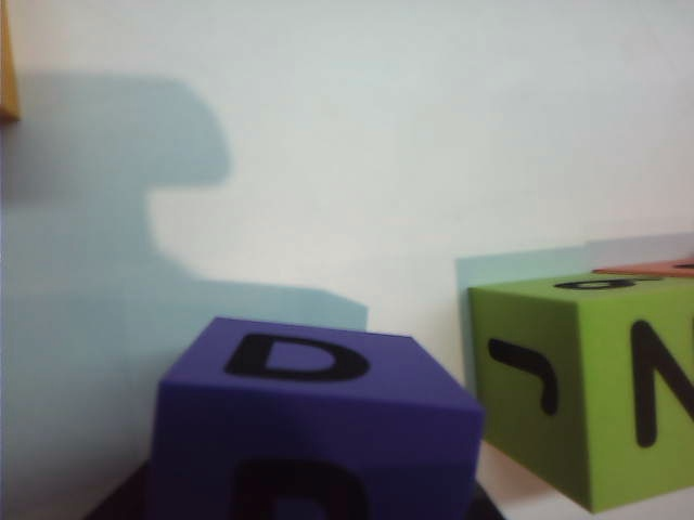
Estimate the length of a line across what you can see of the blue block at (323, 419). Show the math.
Physical size ≈ 4.9 cm
Edge pixels: (156, 419), (482, 419)
Size in the image = 482 − 156 = 326 px
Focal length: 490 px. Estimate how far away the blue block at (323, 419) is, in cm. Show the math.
Depth = focal length × physical size / size in the image = 490 × 4.9 / 326 = 7.4 cm
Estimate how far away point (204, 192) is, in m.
0.138
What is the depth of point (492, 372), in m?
0.152
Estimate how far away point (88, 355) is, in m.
0.131
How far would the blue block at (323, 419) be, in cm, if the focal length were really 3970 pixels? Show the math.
Depth = focal length × physical size / size in the image = 3970 × 4.9 / 326 = 59.7 cm
